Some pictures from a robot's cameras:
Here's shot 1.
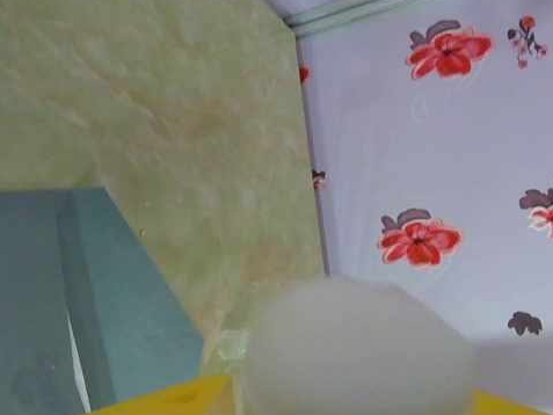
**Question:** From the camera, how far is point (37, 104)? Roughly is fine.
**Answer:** about 28 centimeters

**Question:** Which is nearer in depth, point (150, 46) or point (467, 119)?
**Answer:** point (150, 46)

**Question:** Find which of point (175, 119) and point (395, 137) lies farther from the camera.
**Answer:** point (395, 137)

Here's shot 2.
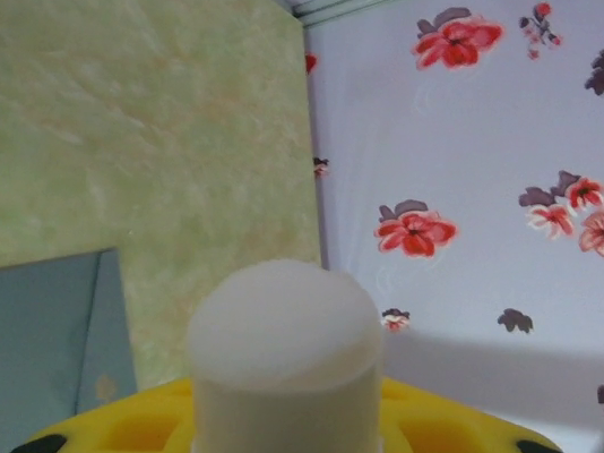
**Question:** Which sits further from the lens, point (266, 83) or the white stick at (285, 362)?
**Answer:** point (266, 83)

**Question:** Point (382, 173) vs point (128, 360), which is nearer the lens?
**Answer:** point (128, 360)

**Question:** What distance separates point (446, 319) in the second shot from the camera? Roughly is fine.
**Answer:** about 66 centimeters

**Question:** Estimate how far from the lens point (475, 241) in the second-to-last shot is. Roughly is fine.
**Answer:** about 62 centimeters

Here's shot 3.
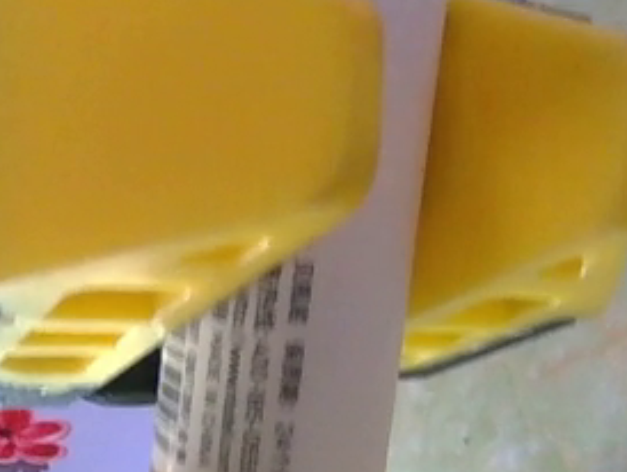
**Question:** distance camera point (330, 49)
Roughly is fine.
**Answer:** about 6 centimeters

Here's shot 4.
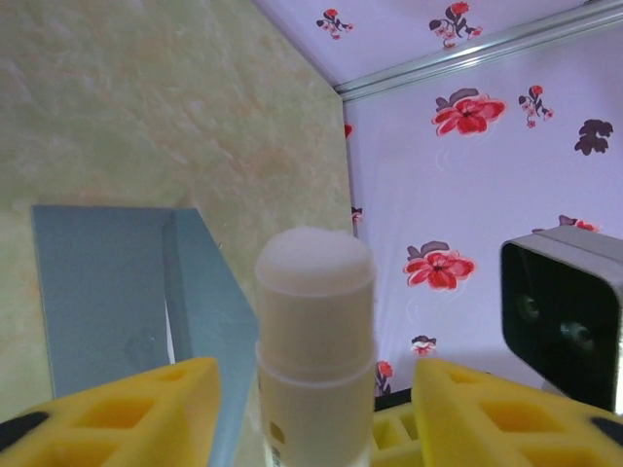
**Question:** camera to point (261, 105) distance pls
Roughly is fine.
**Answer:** about 47 centimeters

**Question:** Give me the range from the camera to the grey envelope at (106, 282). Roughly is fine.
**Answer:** about 26 centimeters

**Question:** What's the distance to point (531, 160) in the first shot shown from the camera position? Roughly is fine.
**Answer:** about 60 centimeters

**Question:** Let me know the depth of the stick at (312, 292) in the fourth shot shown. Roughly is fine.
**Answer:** about 7 centimeters

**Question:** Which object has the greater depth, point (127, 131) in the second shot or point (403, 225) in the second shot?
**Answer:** point (403, 225) in the second shot

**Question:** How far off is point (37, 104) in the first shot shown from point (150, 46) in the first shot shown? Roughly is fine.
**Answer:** about 13 centimeters

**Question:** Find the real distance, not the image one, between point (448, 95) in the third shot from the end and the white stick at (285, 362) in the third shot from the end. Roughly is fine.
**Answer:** about 67 centimeters

